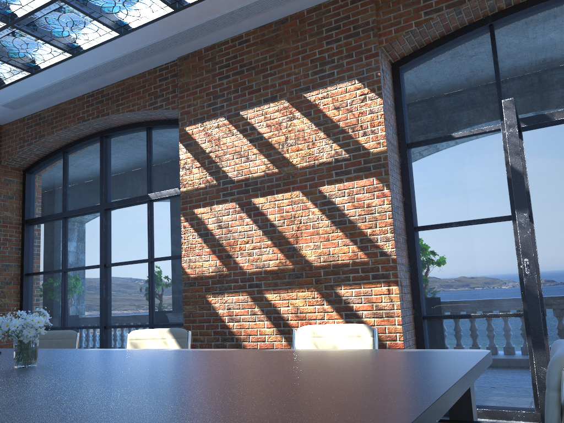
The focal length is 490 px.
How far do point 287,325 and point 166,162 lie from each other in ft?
9.53

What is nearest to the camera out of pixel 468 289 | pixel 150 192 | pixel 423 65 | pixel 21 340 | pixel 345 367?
pixel 345 367

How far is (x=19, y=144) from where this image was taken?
727 cm

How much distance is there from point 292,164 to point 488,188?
5.99ft

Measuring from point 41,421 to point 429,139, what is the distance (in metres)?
4.18

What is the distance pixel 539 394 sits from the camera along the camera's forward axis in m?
3.30

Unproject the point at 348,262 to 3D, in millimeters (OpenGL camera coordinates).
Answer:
(607, -293, -4461)

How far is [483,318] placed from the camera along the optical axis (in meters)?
4.29

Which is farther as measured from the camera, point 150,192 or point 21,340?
point 150,192

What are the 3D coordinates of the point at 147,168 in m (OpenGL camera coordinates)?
(-1.79, 0.83, -6.48)

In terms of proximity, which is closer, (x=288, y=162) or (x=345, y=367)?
(x=345, y=367)

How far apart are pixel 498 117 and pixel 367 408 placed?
12.9 ft

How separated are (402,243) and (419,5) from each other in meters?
2.14

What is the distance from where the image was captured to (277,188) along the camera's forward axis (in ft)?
16.1

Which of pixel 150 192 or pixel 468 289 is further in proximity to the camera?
pixel 150 192

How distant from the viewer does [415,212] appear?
4.68m

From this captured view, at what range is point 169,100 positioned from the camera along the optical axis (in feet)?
19.1

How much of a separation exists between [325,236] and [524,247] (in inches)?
68.7

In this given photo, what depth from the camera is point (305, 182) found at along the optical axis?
476cm

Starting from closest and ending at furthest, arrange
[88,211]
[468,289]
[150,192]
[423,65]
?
1. [468,289]
2. [423,65]
3. [150,192]
4. [88,211]

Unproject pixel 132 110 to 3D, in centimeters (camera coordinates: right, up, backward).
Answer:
(-188, 151, -613)

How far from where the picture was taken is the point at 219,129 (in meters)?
5.36

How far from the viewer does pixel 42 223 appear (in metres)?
7.55
